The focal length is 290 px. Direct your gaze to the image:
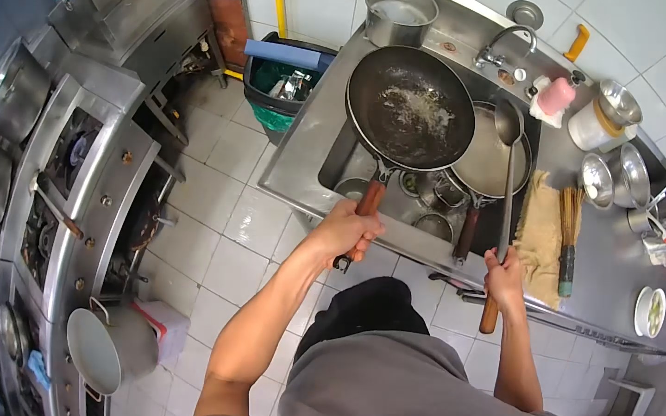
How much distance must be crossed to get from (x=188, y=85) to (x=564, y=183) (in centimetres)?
203.1

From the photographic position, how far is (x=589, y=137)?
576mm

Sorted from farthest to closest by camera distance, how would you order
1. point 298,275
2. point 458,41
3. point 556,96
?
point 458,41, point 556,96, point 298,275

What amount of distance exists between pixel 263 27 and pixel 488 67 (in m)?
0.968

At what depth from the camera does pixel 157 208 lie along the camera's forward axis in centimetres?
127.6

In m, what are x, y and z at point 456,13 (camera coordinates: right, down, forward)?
(0.340, -0.581, 0.634)

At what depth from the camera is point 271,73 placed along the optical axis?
1.169m

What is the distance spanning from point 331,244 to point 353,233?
32mm

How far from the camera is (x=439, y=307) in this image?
1367 mm

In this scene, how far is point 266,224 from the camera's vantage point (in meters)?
1.432

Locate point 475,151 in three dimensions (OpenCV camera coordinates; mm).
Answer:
(409, -166, 738)

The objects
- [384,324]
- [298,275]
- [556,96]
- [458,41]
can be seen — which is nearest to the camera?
[298,275]

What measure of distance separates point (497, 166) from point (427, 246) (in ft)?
1.173

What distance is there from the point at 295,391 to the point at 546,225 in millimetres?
689

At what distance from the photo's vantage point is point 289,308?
1.196ft

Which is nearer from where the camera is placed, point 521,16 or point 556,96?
point 521,16

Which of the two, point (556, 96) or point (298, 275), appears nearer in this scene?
point (298, 275)

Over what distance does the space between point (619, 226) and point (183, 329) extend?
6.338 feet

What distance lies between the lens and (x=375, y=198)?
417 mm

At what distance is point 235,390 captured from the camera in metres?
0.314

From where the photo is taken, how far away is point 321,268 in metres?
0.382

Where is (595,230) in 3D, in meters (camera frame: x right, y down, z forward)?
(0.883, 0.083, 0.659)
